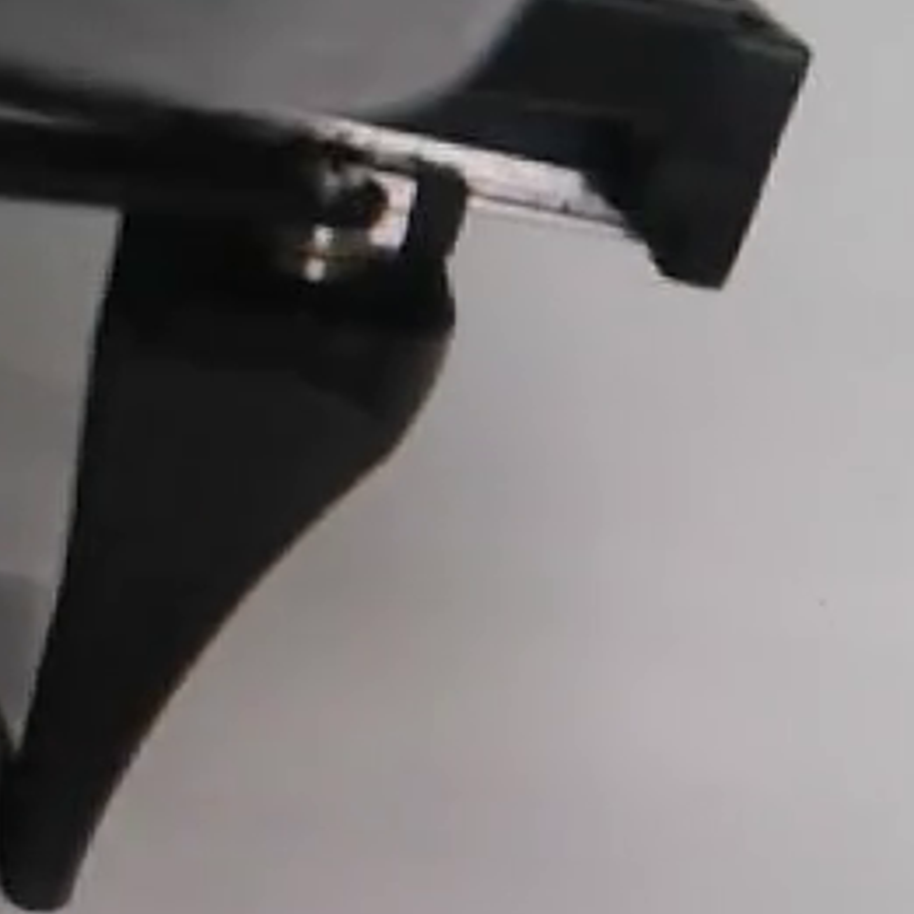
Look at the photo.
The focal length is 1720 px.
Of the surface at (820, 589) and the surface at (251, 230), the surface at (251, 230) is higher.
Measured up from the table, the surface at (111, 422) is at 7.4cm.
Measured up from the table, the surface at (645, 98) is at 8.2cm.
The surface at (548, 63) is 8.4cm above the table.
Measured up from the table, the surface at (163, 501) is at 6.8cm.
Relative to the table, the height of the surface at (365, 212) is 8.0cm.
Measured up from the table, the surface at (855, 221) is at 0.0cm.
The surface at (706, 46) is 8.5cm above the table.
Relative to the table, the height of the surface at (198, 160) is 8.4cm.
